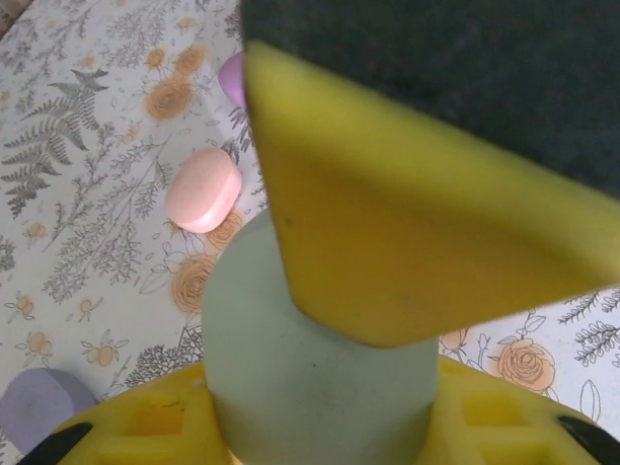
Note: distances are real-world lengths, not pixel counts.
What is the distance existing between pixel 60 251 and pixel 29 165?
0.106 meters

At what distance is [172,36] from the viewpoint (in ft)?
1.214

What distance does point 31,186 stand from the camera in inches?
13.55

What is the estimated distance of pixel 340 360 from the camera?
59 mm

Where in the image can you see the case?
(313, 373)

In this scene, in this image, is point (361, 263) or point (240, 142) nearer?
point (361, 263)

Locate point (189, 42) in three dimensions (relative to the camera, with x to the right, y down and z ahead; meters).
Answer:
(-0.110, -0.175, 0.360)

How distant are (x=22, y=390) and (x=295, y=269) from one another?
279 mm

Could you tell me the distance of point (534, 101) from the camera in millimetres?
27

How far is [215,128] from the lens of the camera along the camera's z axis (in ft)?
1.028

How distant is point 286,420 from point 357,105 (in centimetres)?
5.1

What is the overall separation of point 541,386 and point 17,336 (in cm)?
34.3

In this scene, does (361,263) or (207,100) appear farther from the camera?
(207,100)

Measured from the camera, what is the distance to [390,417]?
62 mm

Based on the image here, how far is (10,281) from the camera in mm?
310

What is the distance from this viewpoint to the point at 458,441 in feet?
0.177

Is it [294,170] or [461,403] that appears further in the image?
[461,403]

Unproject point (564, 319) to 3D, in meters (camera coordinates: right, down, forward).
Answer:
(0.133, 0.045, 0.201)
